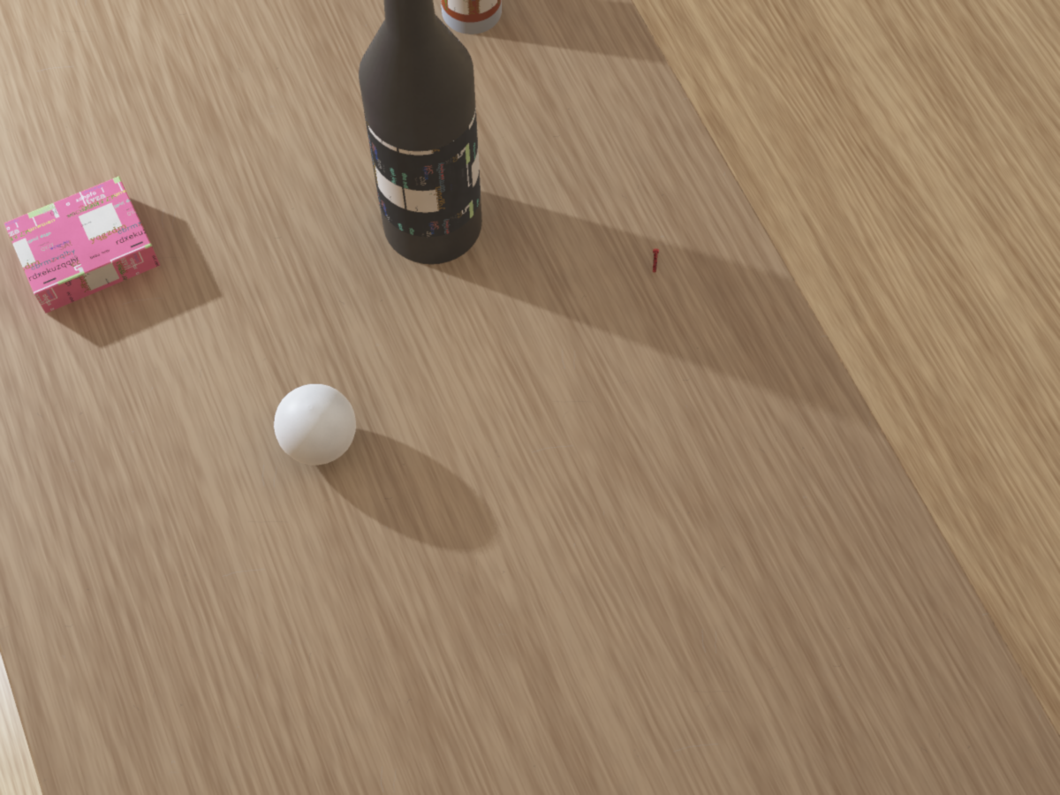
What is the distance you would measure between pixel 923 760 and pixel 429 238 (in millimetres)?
501

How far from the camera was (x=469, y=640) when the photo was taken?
1053 mm

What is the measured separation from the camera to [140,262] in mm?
1163

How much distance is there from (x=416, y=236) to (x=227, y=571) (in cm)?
27.8

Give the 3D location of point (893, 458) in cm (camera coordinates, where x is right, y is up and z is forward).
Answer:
(25.9, -4.3, 111.0)

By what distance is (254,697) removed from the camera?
103.7cm

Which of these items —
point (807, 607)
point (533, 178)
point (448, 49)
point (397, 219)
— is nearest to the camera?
point (448, 49)

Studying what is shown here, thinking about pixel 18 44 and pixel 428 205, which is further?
pixel 18 44

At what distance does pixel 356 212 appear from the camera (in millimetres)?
1198

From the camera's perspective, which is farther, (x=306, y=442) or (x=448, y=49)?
(x=306, y=442)

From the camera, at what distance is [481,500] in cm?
109.7

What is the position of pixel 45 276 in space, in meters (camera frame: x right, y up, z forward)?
(-0.355, 0.089, 1.140)

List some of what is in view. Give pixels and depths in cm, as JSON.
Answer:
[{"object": "box", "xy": [81, 245], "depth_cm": 115.2}]

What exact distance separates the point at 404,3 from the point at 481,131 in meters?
0.292

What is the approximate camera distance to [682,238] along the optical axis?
3.898ft

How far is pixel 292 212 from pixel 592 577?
37.1cm

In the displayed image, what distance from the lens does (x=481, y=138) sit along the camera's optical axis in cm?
122.7

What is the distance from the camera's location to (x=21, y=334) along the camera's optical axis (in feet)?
3.785
